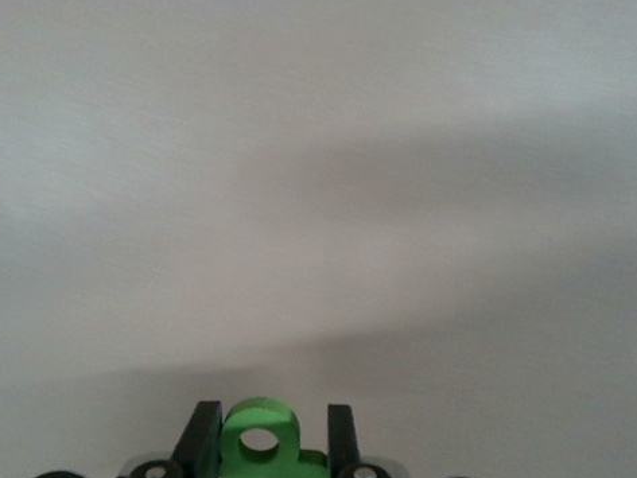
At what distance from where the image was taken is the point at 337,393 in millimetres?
217

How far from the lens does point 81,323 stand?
8.23 inches

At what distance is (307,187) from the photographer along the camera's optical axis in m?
0.204

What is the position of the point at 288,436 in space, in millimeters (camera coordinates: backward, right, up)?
(-144, -8, -55)

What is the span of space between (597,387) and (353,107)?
0.508 feet

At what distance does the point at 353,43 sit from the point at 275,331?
0.116 meters

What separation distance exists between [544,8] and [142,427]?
0.230m

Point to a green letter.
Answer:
(264, 443)

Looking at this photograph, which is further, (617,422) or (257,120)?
(617,422)

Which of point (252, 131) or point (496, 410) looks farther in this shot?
point (496, 410)

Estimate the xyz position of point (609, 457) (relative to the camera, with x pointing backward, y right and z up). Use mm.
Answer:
(-225, 126, -95)

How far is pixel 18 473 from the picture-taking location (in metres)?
0.218

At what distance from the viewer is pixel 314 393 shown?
21.7 cm

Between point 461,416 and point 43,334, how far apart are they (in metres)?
0.177

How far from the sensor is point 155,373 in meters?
0.213

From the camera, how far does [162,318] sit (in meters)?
0.210

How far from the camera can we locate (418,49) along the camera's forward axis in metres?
0.197
